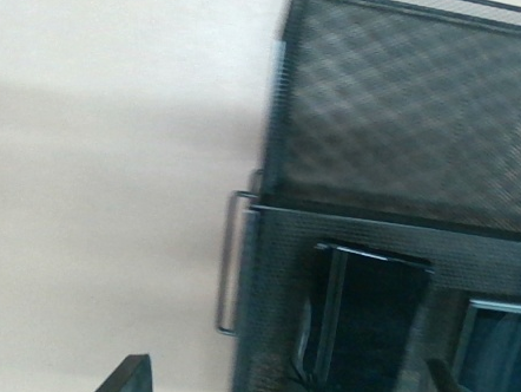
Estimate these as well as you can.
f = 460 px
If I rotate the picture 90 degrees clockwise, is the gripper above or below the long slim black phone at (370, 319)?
above

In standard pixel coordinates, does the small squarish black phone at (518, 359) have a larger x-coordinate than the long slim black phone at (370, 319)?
yes

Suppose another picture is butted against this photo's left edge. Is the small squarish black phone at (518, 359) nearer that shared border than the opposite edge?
no

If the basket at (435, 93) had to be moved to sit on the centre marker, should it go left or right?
left

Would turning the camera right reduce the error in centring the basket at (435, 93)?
yes

